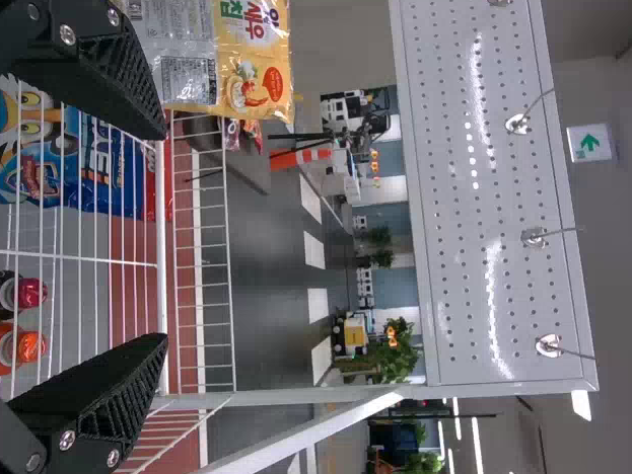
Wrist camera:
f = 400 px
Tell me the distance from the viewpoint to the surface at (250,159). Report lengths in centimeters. The surface at (250,159) sits about 149.6 cm away.
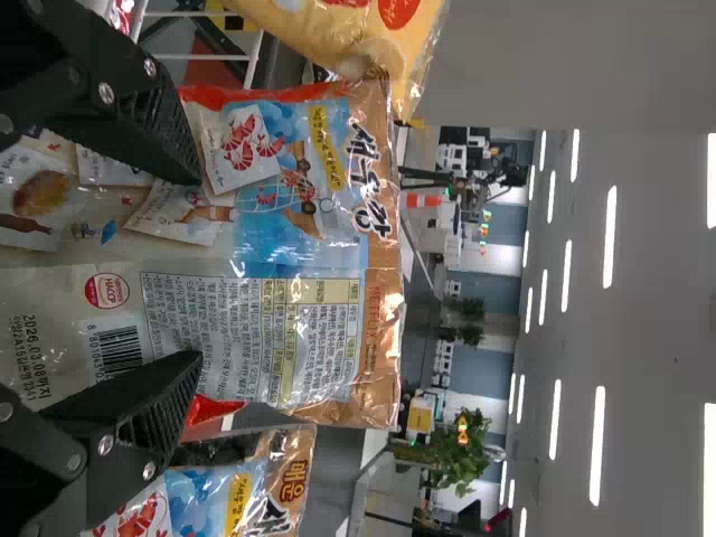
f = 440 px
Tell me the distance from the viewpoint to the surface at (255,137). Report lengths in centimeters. The surface at (255,137) sits about 16.2 cm away.
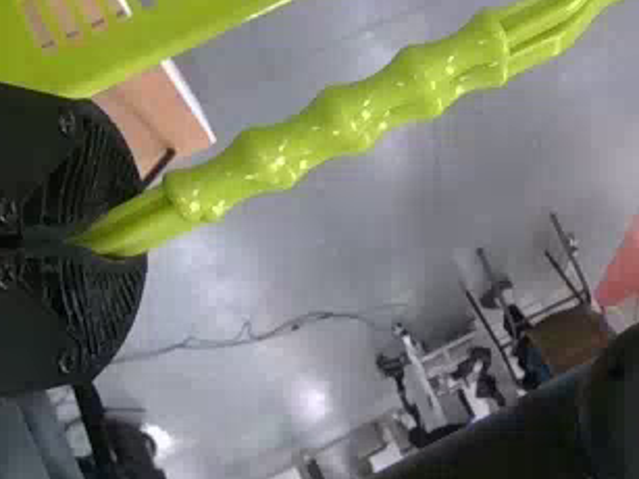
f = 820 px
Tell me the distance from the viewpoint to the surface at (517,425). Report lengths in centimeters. The surface at (517,425) sits about 30.2 cm away.
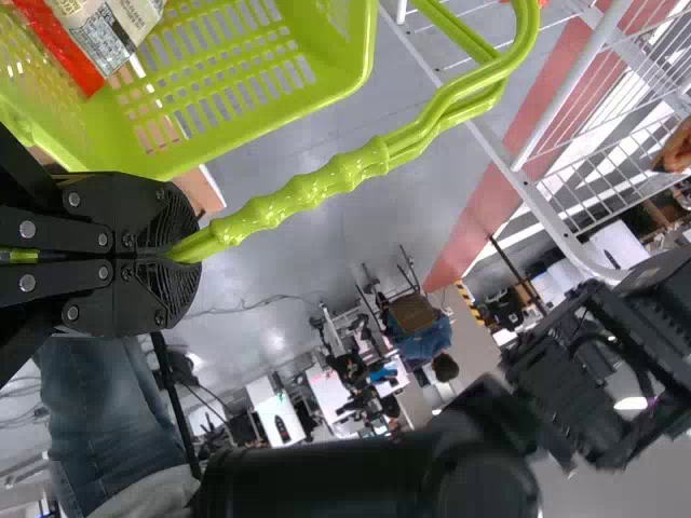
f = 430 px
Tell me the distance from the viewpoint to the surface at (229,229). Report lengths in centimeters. The surface at (229,229) sits about 16.9 cm away.
